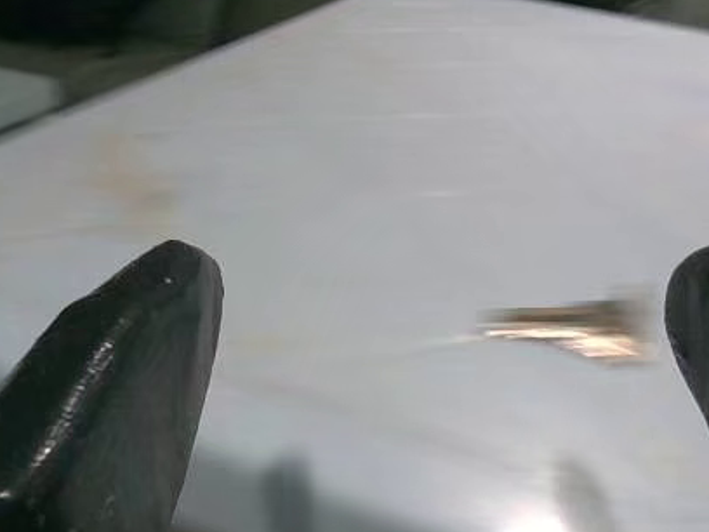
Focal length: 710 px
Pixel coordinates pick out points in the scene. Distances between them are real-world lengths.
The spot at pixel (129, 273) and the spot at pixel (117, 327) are 15 mm apart.
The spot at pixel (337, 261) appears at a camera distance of 299 mm.
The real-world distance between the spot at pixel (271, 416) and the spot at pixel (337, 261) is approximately 94 mm.
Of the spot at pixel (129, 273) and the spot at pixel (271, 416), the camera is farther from the spot at pixel (271, 416).
